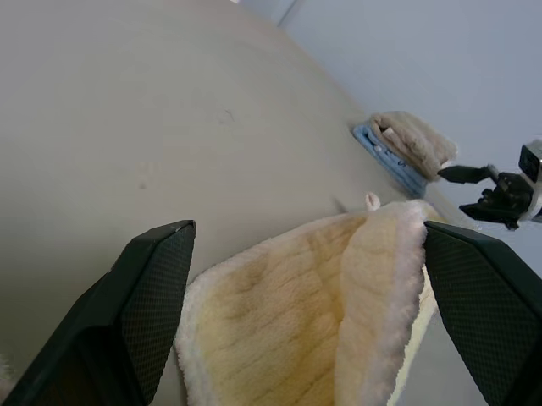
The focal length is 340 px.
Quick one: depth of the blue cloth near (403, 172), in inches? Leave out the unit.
21.2
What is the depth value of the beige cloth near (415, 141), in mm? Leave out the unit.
513
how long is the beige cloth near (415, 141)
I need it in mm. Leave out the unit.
128
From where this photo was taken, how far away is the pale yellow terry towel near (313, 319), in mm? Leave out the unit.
171
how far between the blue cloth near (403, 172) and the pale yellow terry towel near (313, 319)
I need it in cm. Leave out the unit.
43.0
